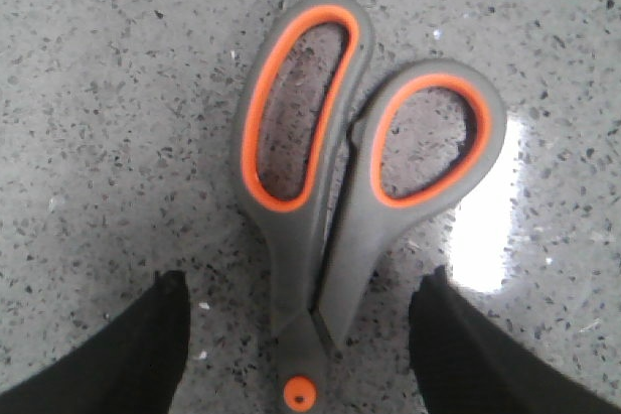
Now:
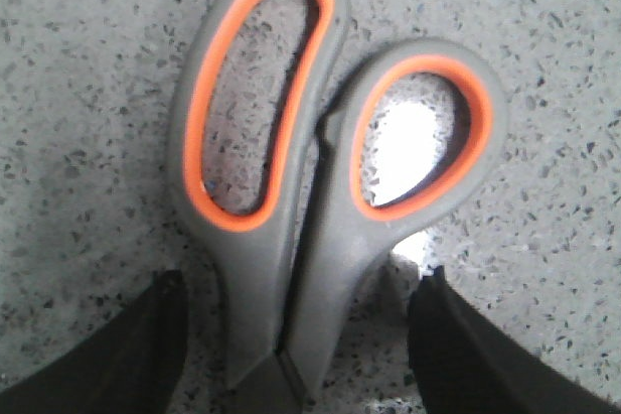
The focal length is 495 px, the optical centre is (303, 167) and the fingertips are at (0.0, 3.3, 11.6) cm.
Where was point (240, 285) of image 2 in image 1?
[282, 255]
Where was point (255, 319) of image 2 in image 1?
[293, 283]
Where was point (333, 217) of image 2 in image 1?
[356, 204]
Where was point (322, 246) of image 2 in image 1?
[346, 227]
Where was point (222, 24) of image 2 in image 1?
[274, 50]
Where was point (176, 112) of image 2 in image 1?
[238, 118]
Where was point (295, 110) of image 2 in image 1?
[326, 117]
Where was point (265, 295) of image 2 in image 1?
[301, 264]
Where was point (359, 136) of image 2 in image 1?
[380, 139]
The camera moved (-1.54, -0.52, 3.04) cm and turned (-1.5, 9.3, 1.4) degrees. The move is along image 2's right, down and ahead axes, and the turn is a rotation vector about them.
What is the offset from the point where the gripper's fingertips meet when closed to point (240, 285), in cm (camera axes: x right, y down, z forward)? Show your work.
In image 1: (282, 255)
Lens distortion: small
With the camera's turn undone = (282, 255) rotated by (1.5, -9.3, -1.4) degrees = (203, 245)
Disparity in y = 245 - 285 = -40 px
Pixels from centre = 245 - 167 = 78 px
Depth = (focal length * move down - pixels from centre * move ahead) / disparity = (495 * (-0.52) - 78 * 3.04) / (-40) = (-257.4 - 237.12) / (-40) = -494.52 / (-40) = 12.4 cm
Right of the camera = (x - centre x) * depth / focal length = (240 - 303) * 12.4 / 495 = -1.6 cm
Down from the camera = (y - centre y) * depth / focal length = (285 - 167) * 12.4 / 495 = 3.0 cm
Offset = (right, down, depth) - fingertips = (-1.6, 3.0, 12.4) - (0.0, 3.3, 11.6) = (-1.6, -0.3, 0.8) cm
Is that point where the fingertips would close? maybe
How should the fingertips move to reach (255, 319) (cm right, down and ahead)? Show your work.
In image 1: (293, 283)
Lens distortion: small
With the camera's turn undone = (293, 283) rotated by (1.5, -9.3, -1.4) degrees = (215, 272)
Disparity in y = 272 - 319 = -47 px
Pixels from centre = 272 - 167 = 105 px
Depth = (focal length * move down - pixels from centre * move ahead) / disparity = (495 * (-0.52) - 105 * 3.04) / (-47) = (-257.4 - 319.2) / (-47) = -576.6 / (-47) = 12.3 cm
Right of the camera = (x - centre x) * depth / focal length = (255 - 303) * 12.3 / 495 = -1.2 cm
Down from the camera = (y - centre y) * depth / focal length = (319 - 167) * 12.3 / 495 = 3.8 cm
Offset = (right, down, depth) - fingertips = (-1.2, 3.8, 12.3) - (0.0, 3.3, 11.6) = (-1.2, 0.5, 0.7) cm
Is that point where the fingertips would close? yes
